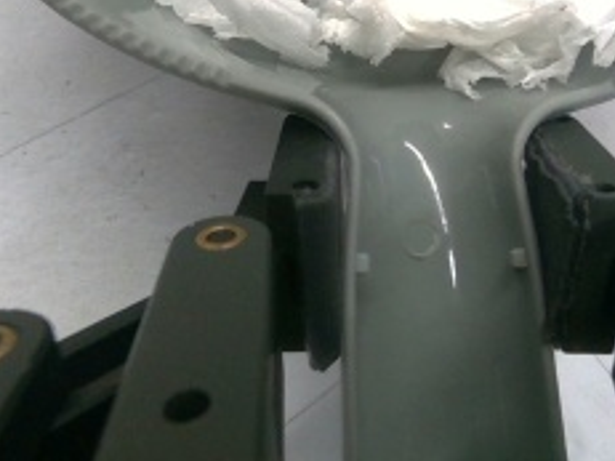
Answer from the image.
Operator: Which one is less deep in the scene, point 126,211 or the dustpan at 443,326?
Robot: The dustpan at 443,326.
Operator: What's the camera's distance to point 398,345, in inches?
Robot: 3 inches.
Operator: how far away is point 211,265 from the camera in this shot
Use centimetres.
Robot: 7 centimetres.
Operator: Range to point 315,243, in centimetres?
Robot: 8 centimetres.
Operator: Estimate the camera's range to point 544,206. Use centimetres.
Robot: 8 centimetres.
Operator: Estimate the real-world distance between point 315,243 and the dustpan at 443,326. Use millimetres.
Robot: 21 millimetres.
